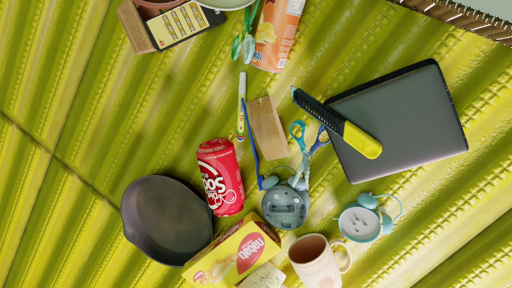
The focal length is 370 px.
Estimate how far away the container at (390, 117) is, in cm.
58.3
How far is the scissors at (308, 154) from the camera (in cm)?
65.5
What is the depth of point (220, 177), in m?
0.683
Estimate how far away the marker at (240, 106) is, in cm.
69.3
